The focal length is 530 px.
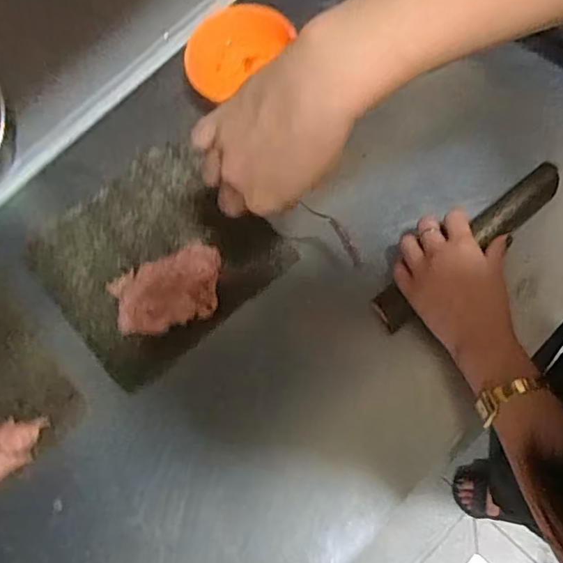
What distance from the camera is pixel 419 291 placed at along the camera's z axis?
426 mm

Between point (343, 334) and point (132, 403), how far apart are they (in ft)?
0.659

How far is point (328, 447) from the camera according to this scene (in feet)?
1.482

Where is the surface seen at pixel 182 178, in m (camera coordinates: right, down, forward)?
(-0.094, -0.097, 0.566)

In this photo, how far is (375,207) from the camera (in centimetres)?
50.5

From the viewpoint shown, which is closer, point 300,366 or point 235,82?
point 300,366

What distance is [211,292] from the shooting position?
1.605ft

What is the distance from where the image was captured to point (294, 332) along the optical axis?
49.0 centimetres

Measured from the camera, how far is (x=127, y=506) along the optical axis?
0.451 metres

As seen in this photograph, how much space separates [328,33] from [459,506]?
1055 mm

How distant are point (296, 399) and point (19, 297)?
27.9 centimetres

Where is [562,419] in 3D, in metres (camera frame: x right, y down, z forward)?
(0.191, 0.093, 0.323)

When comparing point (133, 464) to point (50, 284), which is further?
point (50, 284)

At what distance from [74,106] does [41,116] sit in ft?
0.135

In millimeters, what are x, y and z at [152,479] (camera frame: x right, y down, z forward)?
(-109, 173, 455)

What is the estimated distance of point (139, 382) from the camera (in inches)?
19.48

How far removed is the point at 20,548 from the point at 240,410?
0.692ft

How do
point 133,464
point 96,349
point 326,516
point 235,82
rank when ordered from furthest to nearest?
1. point 235,82
2. point 96,349
3. point 133,464
4. point 326,516

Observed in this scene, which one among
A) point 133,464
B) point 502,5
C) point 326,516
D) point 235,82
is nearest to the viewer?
point 502,5

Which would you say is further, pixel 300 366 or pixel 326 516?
pixel 300 366

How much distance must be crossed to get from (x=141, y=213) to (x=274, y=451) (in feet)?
0.869

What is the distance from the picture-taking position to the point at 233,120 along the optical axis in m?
0.327

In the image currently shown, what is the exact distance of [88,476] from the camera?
46.3 centimetres
